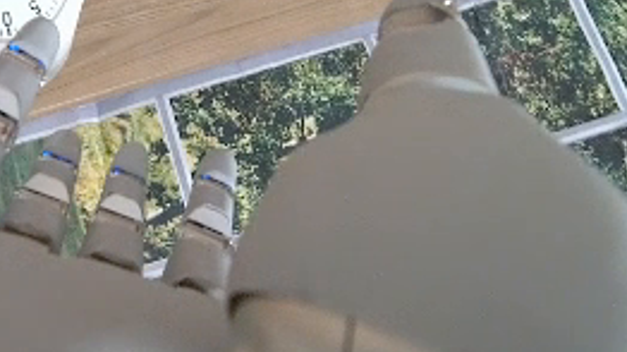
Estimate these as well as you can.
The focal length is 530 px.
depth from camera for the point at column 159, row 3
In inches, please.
13.7 in

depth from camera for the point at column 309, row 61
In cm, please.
50.3 cm

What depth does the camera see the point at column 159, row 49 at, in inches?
15.9 in

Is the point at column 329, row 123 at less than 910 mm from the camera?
yes

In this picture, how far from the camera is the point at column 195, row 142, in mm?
454 mm

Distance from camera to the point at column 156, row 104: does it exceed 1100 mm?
no

